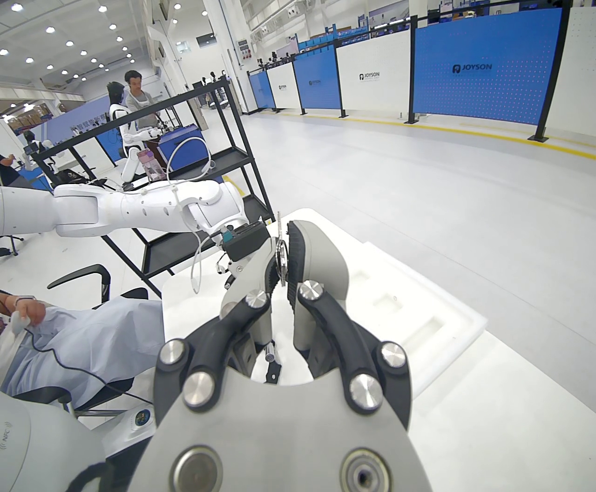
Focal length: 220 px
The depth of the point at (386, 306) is 1.5 ft.
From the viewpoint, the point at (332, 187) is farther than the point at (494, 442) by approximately 6.1 ft.
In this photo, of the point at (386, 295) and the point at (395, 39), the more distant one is the point at (395, 39).
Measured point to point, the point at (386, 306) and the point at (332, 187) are 5.9 ft apart.
